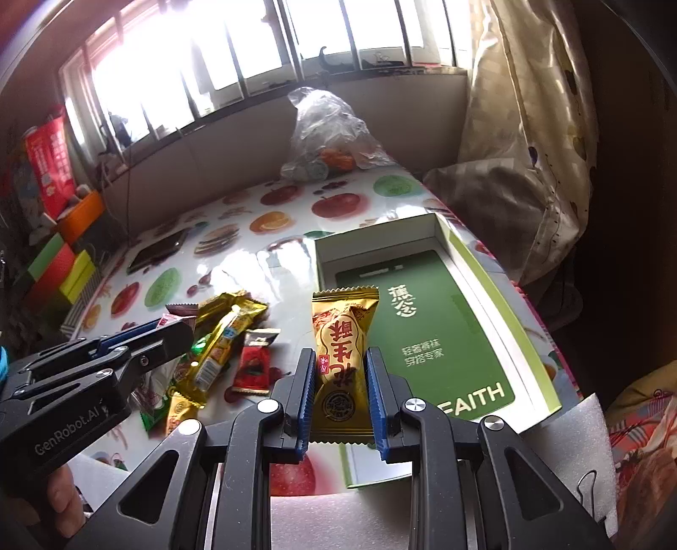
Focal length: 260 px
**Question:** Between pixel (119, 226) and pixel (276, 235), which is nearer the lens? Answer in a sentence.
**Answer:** Out of pixel (276, 235) and pixel (119, 226), closest to the camera is pixel (276, 235).

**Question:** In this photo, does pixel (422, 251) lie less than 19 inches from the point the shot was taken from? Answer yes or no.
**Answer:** yes

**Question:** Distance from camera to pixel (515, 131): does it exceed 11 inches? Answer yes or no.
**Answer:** yes

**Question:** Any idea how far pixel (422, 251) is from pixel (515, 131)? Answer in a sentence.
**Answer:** A string stretched from pixel (422, 251) to pixel (515, 131) would measure 20.3 inches.

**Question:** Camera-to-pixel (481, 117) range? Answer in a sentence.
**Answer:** Pixel (481, 117) lies at roughly 19.1 inches from the camera.

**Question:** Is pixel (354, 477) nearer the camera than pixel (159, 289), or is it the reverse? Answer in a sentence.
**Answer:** The nearer to the camera, of pixel (354, 477) and pixel (159, 289), is pixel (354, 477).

